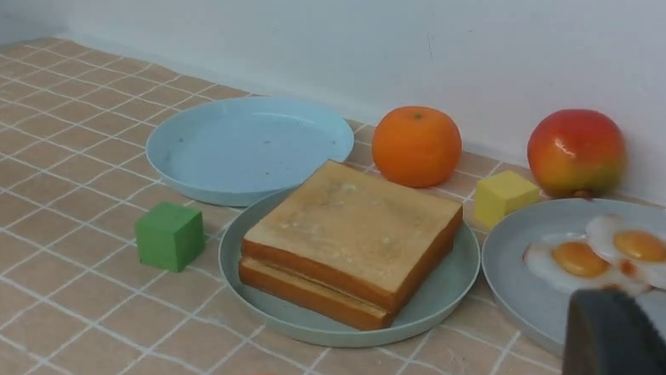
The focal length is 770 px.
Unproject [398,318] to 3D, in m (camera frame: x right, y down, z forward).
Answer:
(0.043, 0.086, 0.509)

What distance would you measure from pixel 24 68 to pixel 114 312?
477 mm

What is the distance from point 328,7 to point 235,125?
0.485 feet

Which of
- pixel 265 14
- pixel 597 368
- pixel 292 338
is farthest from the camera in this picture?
pixel 265 14

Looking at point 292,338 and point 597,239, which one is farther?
point 597,239

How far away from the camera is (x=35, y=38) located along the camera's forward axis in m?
1.037

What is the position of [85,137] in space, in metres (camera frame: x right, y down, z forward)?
(-0.238, -0.048, 0.740)

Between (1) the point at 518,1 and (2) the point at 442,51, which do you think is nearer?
(1) the point at 518,1

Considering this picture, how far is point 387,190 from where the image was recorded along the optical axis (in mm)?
565

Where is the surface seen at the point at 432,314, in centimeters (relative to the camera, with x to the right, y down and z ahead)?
(6.6, 8.4, 51.0)

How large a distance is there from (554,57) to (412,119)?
0.130m

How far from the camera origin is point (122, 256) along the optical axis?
0.577 meters

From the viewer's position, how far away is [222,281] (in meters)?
0.549

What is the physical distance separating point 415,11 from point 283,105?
0.539 ft

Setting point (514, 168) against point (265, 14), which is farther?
point (265, 14)

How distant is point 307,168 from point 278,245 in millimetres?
179

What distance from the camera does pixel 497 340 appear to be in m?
0.495

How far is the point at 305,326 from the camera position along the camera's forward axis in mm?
503

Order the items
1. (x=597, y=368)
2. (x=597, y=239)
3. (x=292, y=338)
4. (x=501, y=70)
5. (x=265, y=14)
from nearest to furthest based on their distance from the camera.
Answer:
(x=597, y=368) < (x=292, y=338) < (x=597, y=239) < (x=501, y=70) < (x=265, y=14)

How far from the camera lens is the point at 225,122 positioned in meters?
0.757

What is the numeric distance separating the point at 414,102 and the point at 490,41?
0.105 meters

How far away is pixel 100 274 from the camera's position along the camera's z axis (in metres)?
0.556

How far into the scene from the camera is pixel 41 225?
0.611m
